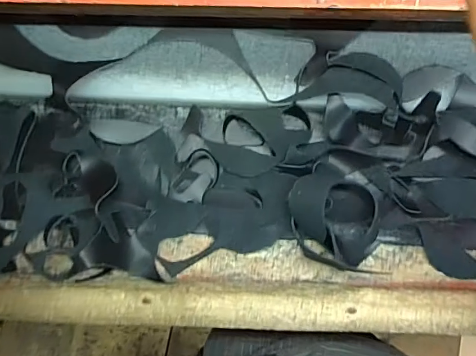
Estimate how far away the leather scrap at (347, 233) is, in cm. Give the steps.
Opposite edges: (325, 166), (326, 263)
Actual span ≈ 10.0 cm
Span in the image = √((326 - 325)² + (263 - 166)²) = 97 px
Focal length ≈ 430 px
Distance from the camera = focal length × actual span / span in the image = 430 × 10.0 / 97 = 44.3 cm
